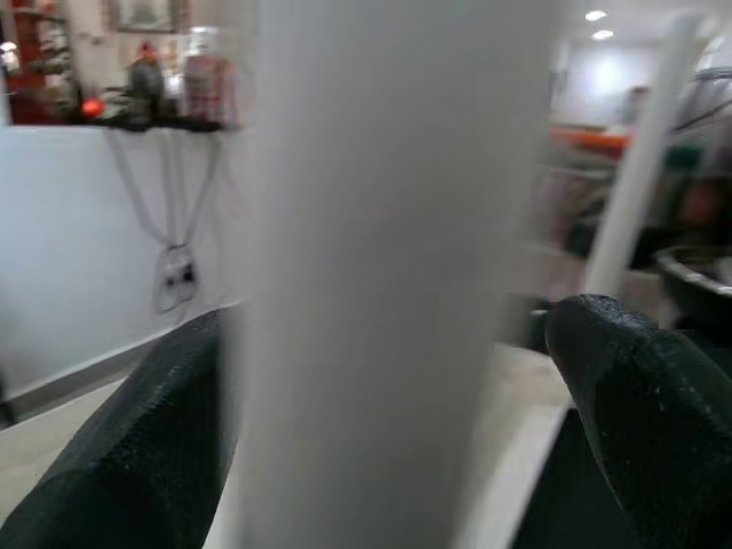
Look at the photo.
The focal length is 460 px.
A string stretched from point [227, 418] to point [642, 453] would measure 66mm.
The depth at point [665, 367] is 67mm.
The Euclidean distance from point [643, 324] to point [603, 388] measures 13mm.
Seen from the camera, point [227, 418] lies at a depth of 78mm.
